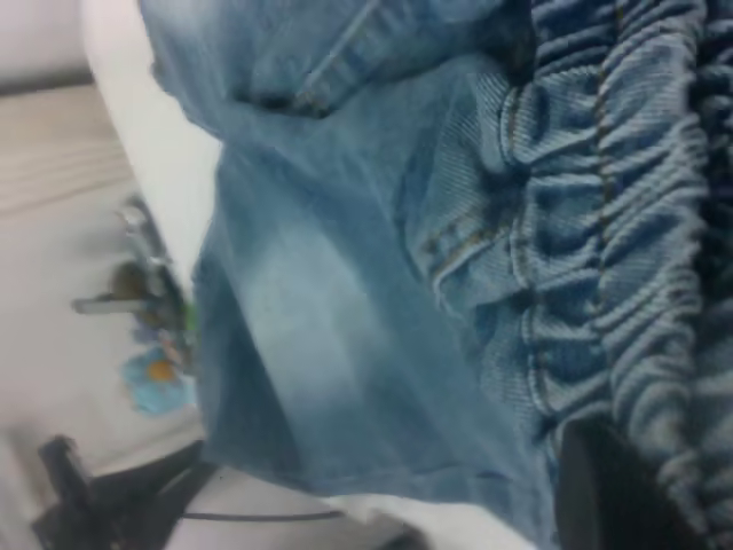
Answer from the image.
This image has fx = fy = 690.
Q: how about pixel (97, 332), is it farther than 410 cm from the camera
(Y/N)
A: N
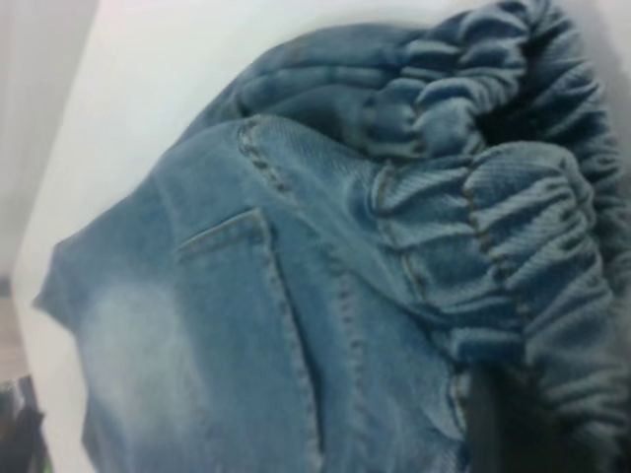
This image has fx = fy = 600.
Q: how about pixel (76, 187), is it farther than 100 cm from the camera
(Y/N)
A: N
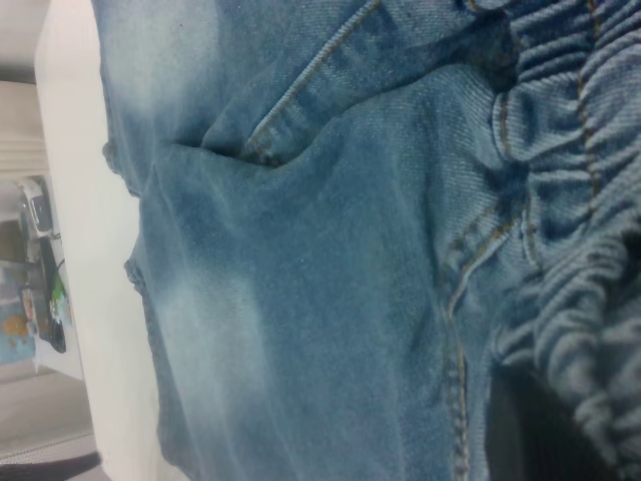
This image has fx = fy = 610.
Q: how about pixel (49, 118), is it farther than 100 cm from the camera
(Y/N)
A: N
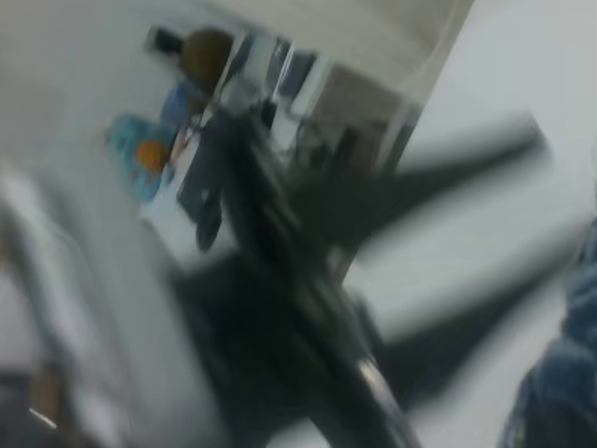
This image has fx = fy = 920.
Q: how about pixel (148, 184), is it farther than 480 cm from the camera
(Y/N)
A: N
